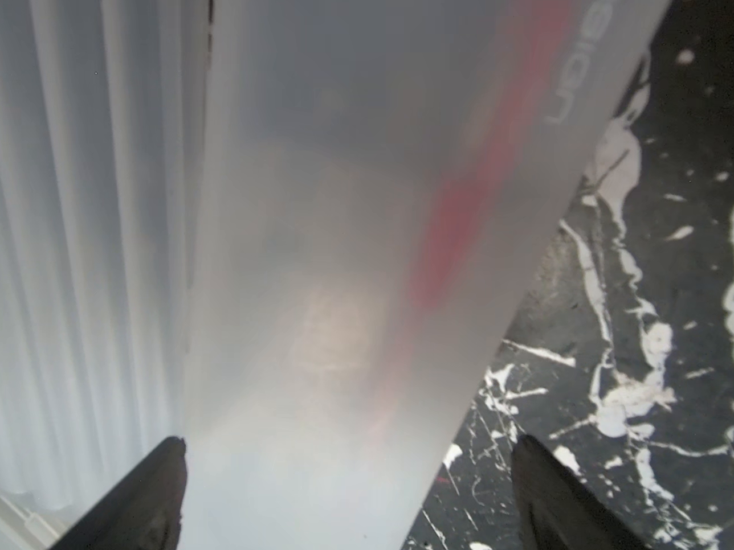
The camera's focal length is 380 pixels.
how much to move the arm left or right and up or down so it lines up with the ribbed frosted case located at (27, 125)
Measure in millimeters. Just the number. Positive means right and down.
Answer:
-84, -67
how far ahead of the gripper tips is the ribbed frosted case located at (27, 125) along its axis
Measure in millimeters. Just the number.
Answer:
37
